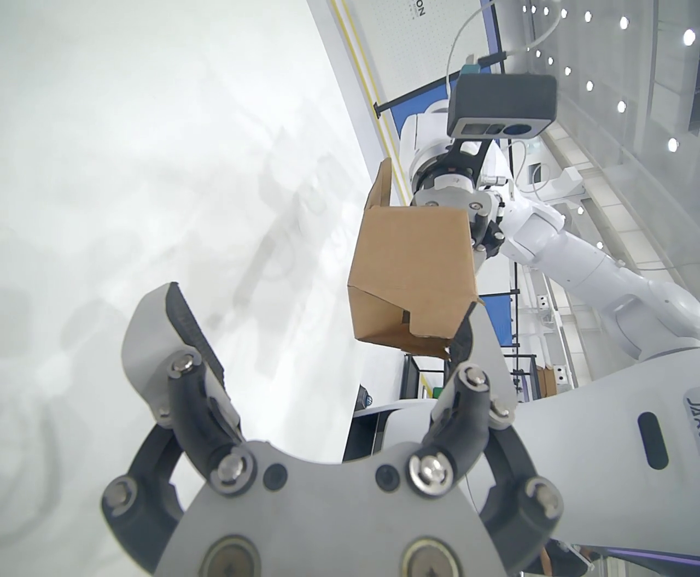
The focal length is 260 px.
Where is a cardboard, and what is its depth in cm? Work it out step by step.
Position in the image: (412, 283)
Endpoints: (356, 246), (474, 273)
Apparent span = sqrt((474 - 356)**2 + (273 - 246)**2) = 121 px
Physical span ~ 7.7 cm
Distance = focal length * physical span / apparent span = 260 * 7.7 / 121 = 16.5 cm
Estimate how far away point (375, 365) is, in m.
1.99
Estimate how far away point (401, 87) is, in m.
2.50
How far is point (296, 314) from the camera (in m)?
0.34
